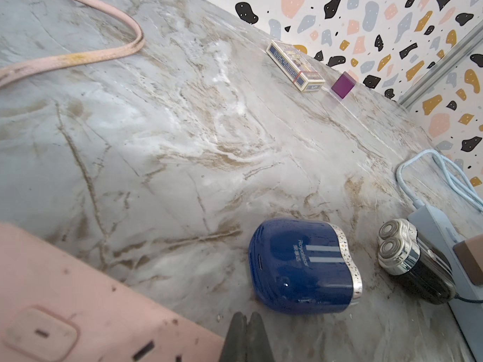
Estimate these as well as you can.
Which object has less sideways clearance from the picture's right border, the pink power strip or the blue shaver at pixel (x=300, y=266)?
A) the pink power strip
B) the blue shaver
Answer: B
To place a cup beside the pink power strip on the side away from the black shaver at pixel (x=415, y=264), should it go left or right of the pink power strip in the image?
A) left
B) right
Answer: A
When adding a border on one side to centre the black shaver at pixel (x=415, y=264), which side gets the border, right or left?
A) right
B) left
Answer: A
